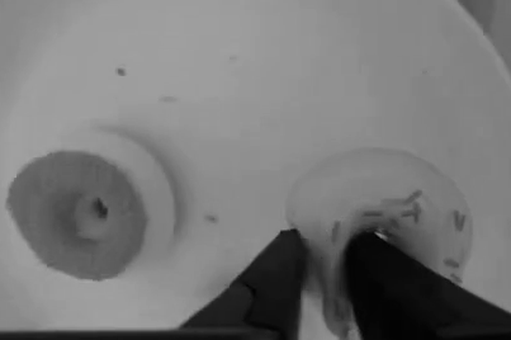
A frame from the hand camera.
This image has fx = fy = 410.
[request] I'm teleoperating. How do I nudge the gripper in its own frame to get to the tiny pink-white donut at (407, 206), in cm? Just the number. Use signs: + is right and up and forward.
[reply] 2.1, 1.1, -0.4
